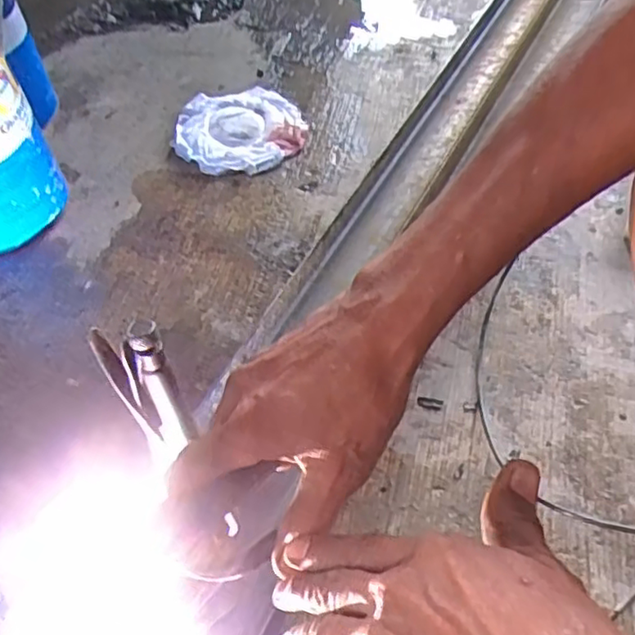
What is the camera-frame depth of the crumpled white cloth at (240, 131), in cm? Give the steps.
Opposite edges: (171, 142), (308, 125)
Real span across the view: about 18.9 cm
Span in the image = sqrt((308 - 171)^2 + (142 - 125)^2) = 138 px
Focal length: about 640 px
Distance from the camera = focal length * real span / span in the image = 640 * 18.9 / 138 = 87.7 cm
